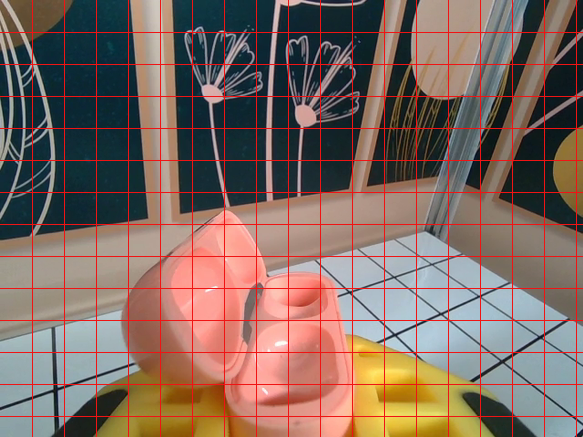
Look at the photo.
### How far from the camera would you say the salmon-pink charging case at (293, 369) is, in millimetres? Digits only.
69

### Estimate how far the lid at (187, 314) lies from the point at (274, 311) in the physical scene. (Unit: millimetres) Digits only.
29

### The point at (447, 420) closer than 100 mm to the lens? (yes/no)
Yes

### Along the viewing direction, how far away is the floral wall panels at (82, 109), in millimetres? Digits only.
393

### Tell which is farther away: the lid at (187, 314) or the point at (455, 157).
point at (455, 157)

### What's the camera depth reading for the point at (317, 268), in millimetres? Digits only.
625

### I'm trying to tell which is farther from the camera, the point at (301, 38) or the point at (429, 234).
point at (429, 234)

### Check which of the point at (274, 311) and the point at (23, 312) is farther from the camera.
point at (23, 312)

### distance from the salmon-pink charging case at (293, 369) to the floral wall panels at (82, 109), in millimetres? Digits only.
424

